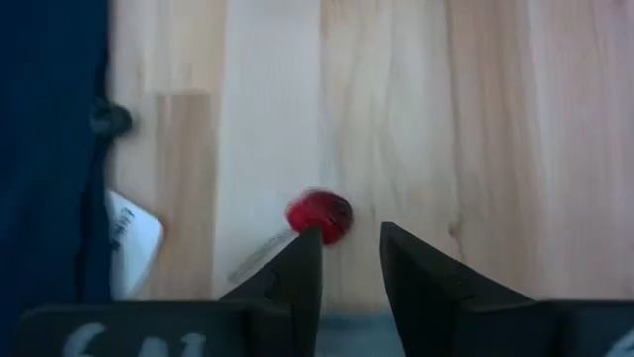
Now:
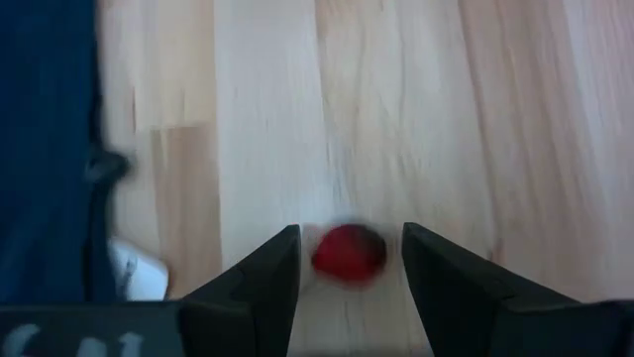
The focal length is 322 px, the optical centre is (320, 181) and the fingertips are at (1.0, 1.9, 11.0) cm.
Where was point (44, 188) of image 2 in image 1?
[45, 135]
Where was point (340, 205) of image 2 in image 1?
[326, 177]
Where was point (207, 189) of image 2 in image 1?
[206, 156]
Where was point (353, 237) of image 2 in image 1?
[329, 202]
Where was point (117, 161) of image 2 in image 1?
[123, 116]
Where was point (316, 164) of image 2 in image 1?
[309, 140]
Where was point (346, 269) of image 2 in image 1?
[320, 228]
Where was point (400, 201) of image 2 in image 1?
[380, 178]
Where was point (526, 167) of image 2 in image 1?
[487, 160]
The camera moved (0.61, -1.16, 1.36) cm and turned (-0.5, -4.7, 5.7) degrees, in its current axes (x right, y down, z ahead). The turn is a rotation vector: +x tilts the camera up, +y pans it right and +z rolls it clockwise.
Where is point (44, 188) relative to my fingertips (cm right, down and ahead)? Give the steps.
Same point in image 1: (45, 135)
Lens distortion: small
Corrected for the turn = (45, 135) rotated by (0.5, 4.7, -5.7) degrees = (84, 160)
Disparity in x = 84 - 44 = 40 px
Pixels from centre = 84 - 320 = -236 px
Depth = (focal length * move right - pixels from centre * move ahead) / disparity = (322 * 0.61 - (-236) * 1.36) / 40 = (196.42 - (-320.96)) / 40 = 517.38 / 40 = 12.9 cm
Right of the camera = (x - centre x) * depth / focal length = (44 - 320) * 12.9 / 322 = -11.1 cm
Down from the camera = (y - centre y) * depth / focal length = (188 - 181) * 12.9 / 322 = 0.3 cm
From the fingertips = (right, down, depth) - fingertips = (-11.1, 0.3, 12.9) - (1.0, 1.9, 11.0) = (-12.1, -1.6, 1.9) cm
Between the fingers? no
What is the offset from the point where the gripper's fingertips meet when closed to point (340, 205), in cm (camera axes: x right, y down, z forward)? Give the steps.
Same point in image 1: (326, 177)
Lens distortion: small
Corrected for the turn = (326, 177) rotated by (0.5, 4.7, -5.7) degrees = (352, 172)
Disparity in y = 172 - 205 = -33 px
Pixels from centre = 172 - 181 = -9 px
Depth = (focal length * move down - pixels from centre * move ahead) / disparity = (322 * (-1.16) - (-9) * 1.36) / (-33) = (-373.52 - (-12.24)) / (-33) = -361.28 / (-33) = 10.9 cm
Right of the camera = (x - centre x) * depth / focal length = (340 - 320) * 10.9 / 322 = 0.7 cm
Down from the camera = (y - centre y) * depth / focal length = (205 - 181) * 10.9 / 322 = 0.8 cm
From the fingertips = (right, down, depth) - fingertips = (0.7, 0.8, 10.9) - (1.0, 1.9, 11.0) = (-0.3, -1.1, -0.1) cm
Between the fingers? maybe
